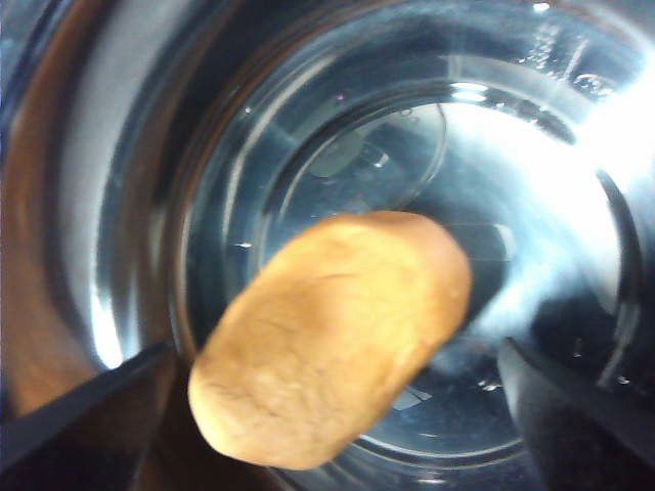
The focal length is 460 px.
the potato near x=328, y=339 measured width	5 cm.
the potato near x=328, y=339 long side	8 cm.
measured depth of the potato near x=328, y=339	11 cm.
